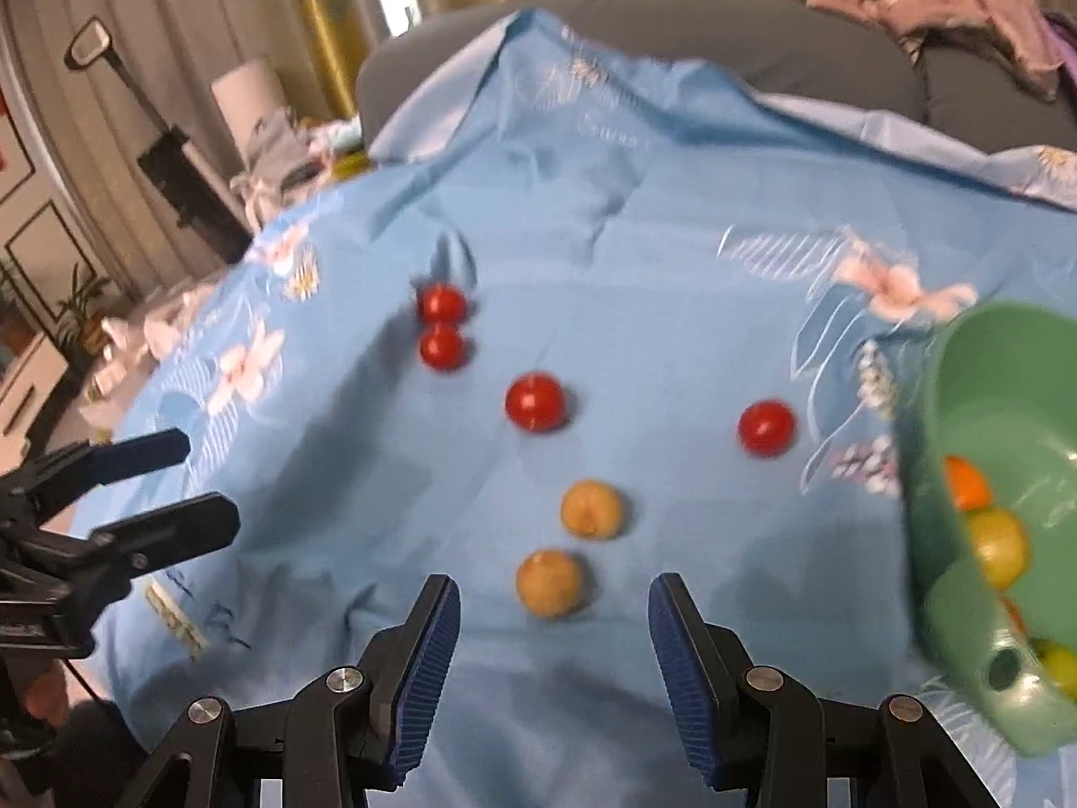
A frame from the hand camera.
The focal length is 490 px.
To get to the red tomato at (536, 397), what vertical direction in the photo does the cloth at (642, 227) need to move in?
down

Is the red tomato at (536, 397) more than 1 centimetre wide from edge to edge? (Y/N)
Y

